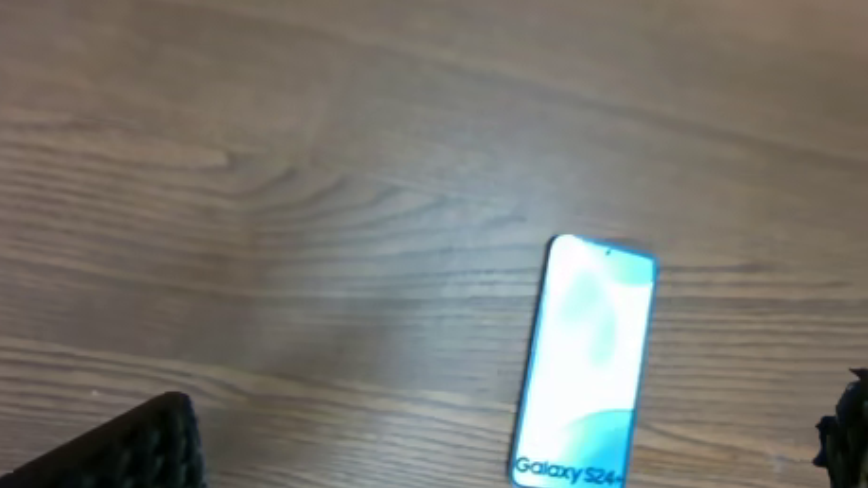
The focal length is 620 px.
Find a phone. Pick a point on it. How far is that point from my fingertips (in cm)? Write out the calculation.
Where the fingertips would meet: pixel (492, 427), depth ≈ 9.5 cm
Phone: pixel (570, 453), depth ≈ 37.9 cm
Forward = object depth − fingertip depth = 37.9 − 9.5 = 28.4 cm
Right of the fingertips ≈ 4.5 cm
Down from the fingertips ≈ 11.7 cm
Distance = √(forward² + right² + down²) = √(28.4² + 4.5² + 11.7²) = 31.0 cm
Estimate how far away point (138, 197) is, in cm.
34.9
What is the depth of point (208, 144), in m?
0.362
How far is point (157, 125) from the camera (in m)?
0.356
